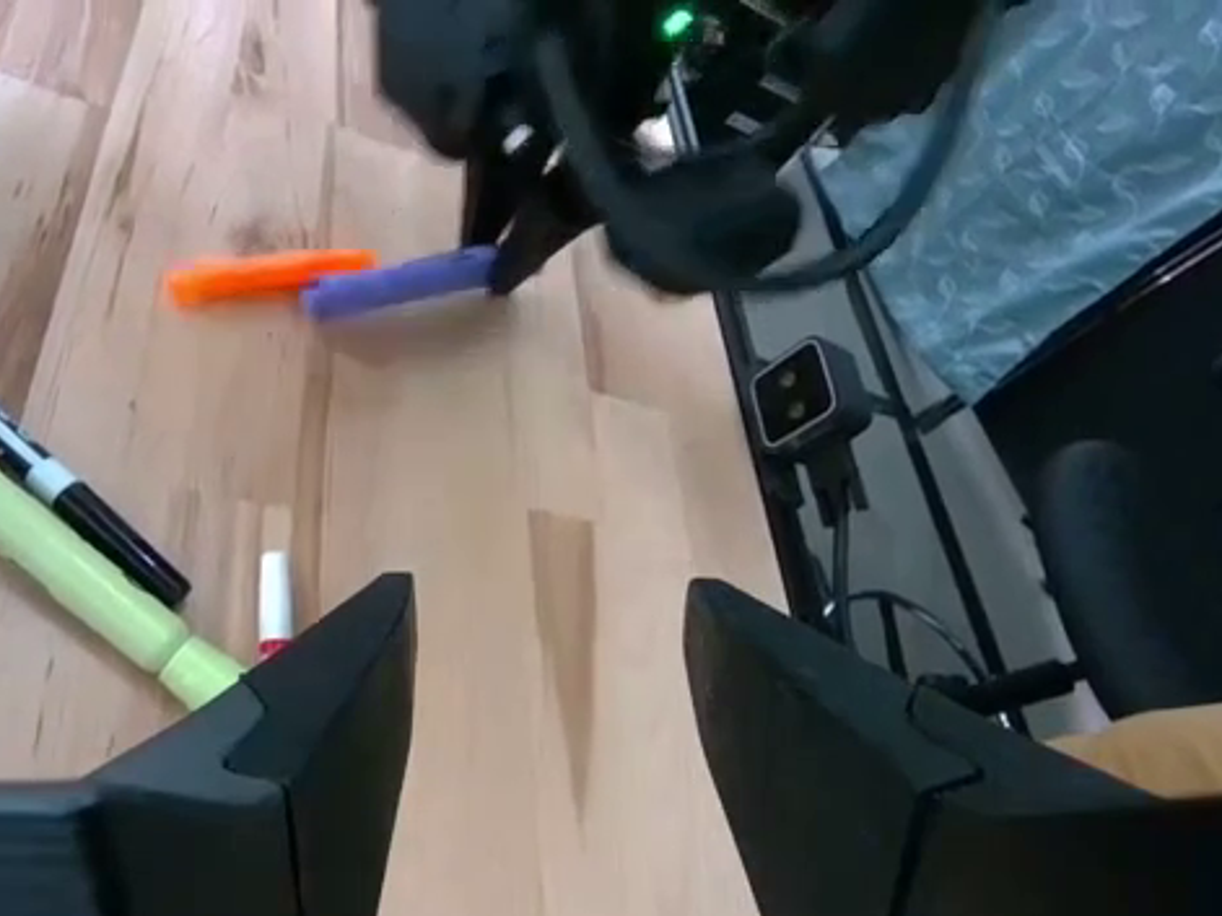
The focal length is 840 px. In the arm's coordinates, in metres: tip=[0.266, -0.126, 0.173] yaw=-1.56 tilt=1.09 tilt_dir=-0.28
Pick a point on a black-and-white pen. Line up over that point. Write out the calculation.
Black-and-white pen: pixel (6, 442)
Where the gripper would land: (239, 883)
Error right in the image ≈ -0.093 m
Error up in the image ≈ 0.107 m
Image right, in the arm's axes = (cos(yaw), sin(yaw)) = (cos(-1.56), sin(-1.56)) = (0.011, -1.000)
Image up, in the arm's axes = (-sin(yaw), cos(yaw)) = (1.000, 0.011)
Move = error right × image right + error up × image up = -0.093 × (0.011, -1.000) + 0.107 × (1.000, 0.011) = (0.106, 0.094) m
Target = tip + move = (0.266, -0.126) + (0.106, 0.094) = (0.372, -0.032) m
Distance to move = √(0.106² + 0.094²) = 0.142 m
Already lined up (within 0.02 m)? 0.142 ≥ 0.02, so no
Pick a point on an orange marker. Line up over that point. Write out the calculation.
Orange marker: pixel (268, 276)
Where the gripper would land: (239, 883)
Error right in the image ≈ -0.033 m (as if seen from straight overhead; perspective puts the point's pixel right of the landing spot)
Error up in the image ≈ 0.210 m
Image right, in the arm's axes = (cos(yaw), sin(yaw)) = (cos(-1.56), sin(-1.56)) = (0.011, -1.000)
Image up, in the arm's axes = (-sin(yaw), cos(yaw)) = (1.000, 0.011)
Move = error right × image right + error up × image up = -0.033 × (0.011, -1.000) + 0.210 × (1.000, 0.011) = (0.210, 0.035) m
Target = tip + move = (0.266, -0.126) + (0.210, 0.035) = (0.476, -0.091) m
Distance to move = √(0.210² + 0.035²) = 0.213 m
Already lined up (within 0.02 m)? 0.213 ≥ 0.02, so no
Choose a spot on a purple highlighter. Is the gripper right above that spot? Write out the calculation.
Purple highlighter: pixel (400, 284)
Where the gripper would land: (239, 883)
Error right in the image ≈ 0.015 m
Error up in the image ≈ 0.216 m
Image right, in the arm's axes = (cos(yaw), sin(yaw)) = (cos(-1.56), sin(-1.56)) = (0.011, -1.000)
Image up, in the arm's axes = (-sin(yaw), cos(yaw)) = (1.000, 0.011)
Move = error right × image right + error up × image up = 0.015 × (0.011, -1.000) + 0.216 × (1.000, 0.011) = (0.216, -0.013) m
Target = tip + move = (0.266, -0.126) + (0.216, -0.013) = (0.482, -0.139) m
Distance to move = √(0.216² + (-0.013)²) = 0.216 m
Lined up (within 0.02 m)? 0.216 ≥ 0.02, so no
